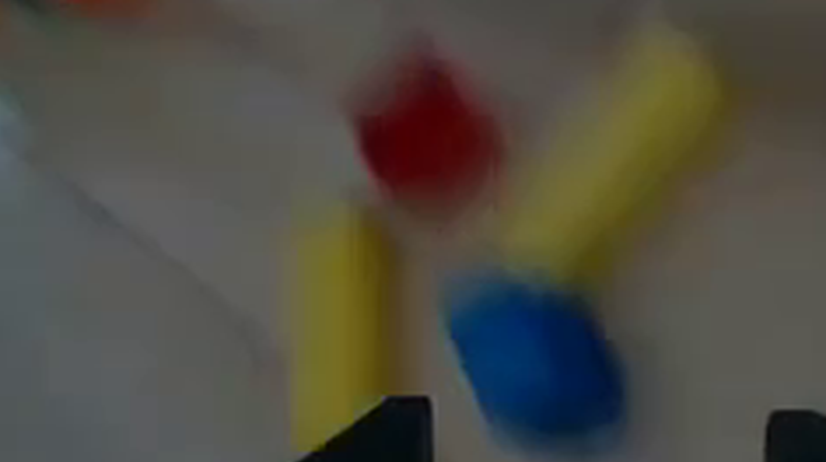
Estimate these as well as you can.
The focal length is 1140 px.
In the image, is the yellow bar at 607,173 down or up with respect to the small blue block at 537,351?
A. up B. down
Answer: A
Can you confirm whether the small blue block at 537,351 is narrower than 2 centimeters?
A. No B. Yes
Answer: A
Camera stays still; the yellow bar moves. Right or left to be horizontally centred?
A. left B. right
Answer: A
